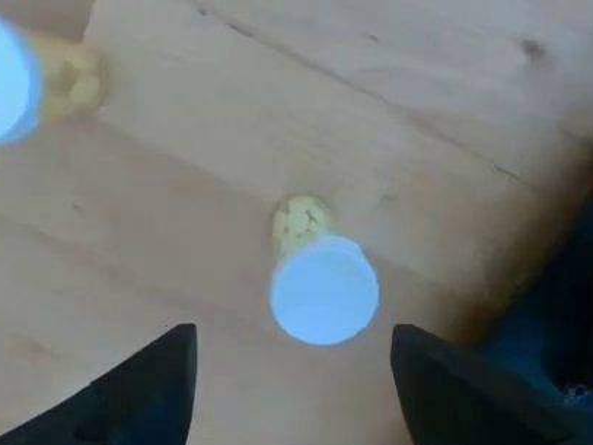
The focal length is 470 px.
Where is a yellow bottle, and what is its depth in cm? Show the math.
Pixel: (322, 289)
Opposite edges: (273, 270), (373, 270)
Size in the image = 373 - 273 = 100 px
Physical size ~ 2.4 cm
Distance from the camera = focal length * physical size / size in the image = 470 * 2.4 / 100 = 11.3 cm
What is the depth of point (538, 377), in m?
0.17
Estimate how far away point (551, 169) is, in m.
0.16
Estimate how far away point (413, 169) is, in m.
0.17
